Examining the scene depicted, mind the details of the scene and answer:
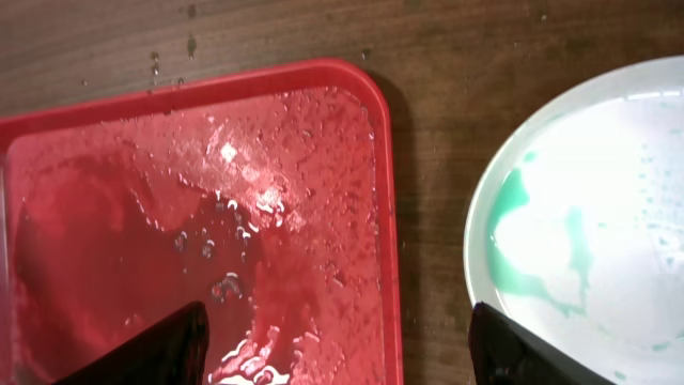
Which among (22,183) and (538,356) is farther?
(22,183)

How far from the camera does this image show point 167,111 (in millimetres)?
282

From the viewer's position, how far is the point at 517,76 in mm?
208

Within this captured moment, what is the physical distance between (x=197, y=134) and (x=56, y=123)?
154 millimetres

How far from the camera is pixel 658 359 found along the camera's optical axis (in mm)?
183

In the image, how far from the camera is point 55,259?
0.324m

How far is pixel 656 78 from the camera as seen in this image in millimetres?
177

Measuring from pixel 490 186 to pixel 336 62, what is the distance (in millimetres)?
122

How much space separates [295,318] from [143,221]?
15.5 cm

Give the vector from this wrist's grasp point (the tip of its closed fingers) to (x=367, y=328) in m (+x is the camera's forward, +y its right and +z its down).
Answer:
(0.137, 0.019, 0.057)

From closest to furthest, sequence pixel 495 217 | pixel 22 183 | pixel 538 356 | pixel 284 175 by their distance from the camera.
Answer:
1. pixel 538 356
2. pixel 495 217
3. pixel 284 175
4. pixel 22 183

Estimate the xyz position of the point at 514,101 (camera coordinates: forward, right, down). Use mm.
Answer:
(208, 106, -54)

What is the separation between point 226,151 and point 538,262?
0.225 meters

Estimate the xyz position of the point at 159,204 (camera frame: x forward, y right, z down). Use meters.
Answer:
(0.286, -0.148, 0.011)

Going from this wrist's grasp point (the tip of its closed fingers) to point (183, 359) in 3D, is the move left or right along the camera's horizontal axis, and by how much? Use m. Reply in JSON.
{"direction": "left", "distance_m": 0.036}

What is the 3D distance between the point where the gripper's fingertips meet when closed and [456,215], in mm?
144

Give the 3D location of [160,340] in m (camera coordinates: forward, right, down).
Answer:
(0.071, -0.037, 0.031)

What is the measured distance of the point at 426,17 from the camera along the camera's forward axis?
224 millimetres

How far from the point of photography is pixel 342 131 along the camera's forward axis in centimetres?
23.8

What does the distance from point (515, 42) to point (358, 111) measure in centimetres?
10.4

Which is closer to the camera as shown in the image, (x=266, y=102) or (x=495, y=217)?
(x=495, y=217)

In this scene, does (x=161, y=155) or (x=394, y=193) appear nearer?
(x=394, y=193)

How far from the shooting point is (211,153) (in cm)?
27.1

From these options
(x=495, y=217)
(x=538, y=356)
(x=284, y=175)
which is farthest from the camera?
(x=284, y=175)

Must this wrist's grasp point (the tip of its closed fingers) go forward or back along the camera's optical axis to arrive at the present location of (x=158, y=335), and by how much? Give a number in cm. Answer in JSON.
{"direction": "back", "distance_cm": 2.4}

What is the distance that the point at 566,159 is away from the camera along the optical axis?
19.6 centimetres

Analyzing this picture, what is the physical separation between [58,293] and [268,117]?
0.269 m
